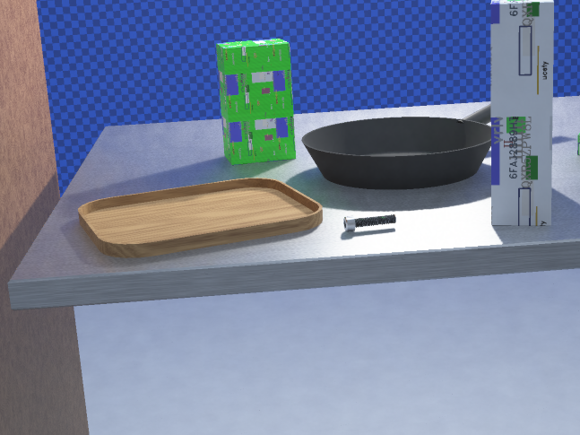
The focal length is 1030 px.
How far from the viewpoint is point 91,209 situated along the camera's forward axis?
115.3cm

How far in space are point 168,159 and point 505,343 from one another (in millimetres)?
1670

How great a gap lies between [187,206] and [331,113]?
22.99 inches

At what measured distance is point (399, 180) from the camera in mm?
1173

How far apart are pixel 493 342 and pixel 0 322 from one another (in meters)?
1.851

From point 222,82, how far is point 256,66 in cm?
5.3

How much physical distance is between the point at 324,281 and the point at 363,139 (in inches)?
17.12

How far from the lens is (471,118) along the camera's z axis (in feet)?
4.387

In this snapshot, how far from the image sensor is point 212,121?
1673mm

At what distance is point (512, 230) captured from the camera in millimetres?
1007

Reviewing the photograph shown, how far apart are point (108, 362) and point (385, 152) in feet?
5.628

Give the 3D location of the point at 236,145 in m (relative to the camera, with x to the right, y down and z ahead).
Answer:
(-0.070, -0.094, 1.347)

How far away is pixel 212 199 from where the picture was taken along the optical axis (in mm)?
1176

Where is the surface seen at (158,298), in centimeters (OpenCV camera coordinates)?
(-12.3, 7.5, 95.9)

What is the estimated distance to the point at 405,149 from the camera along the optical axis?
1361 mm

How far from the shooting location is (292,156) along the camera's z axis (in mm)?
1367

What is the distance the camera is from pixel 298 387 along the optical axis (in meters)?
2.650

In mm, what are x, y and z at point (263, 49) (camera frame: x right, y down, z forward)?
(-35, -216, 1322)
